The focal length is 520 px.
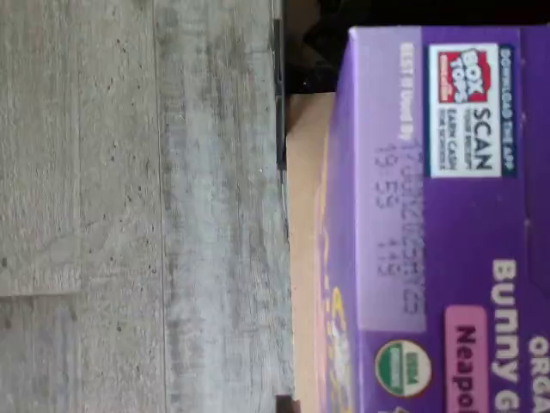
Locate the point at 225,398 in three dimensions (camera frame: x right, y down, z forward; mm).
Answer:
(-39, 126, 359)

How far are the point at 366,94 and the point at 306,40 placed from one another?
0.16 metres

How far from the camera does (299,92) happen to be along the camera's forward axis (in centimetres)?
30.5

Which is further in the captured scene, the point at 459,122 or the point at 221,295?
the point at 221,295

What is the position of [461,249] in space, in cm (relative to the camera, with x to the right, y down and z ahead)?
(3.2, 0.6, 9.4)

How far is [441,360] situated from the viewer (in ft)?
0.30

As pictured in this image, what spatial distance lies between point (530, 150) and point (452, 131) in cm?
1.4

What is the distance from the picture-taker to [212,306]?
0.36m

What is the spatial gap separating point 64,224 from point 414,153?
1.064 feet

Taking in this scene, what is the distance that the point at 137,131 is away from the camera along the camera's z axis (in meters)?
0.37

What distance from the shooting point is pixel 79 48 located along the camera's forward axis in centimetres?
37.8

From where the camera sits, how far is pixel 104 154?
371mm

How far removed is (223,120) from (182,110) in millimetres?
30

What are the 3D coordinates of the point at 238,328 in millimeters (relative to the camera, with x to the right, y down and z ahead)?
(-31, 79, 363)

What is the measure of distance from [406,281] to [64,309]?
32.3 cm

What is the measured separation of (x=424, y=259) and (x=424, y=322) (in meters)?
0.01

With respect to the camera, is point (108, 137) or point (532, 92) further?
point (108, 137)

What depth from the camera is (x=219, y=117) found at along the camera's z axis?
0.38 m

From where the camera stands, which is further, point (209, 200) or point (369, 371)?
point (209, 200)

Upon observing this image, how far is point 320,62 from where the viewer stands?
26.9cm

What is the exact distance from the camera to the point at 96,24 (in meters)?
0.38
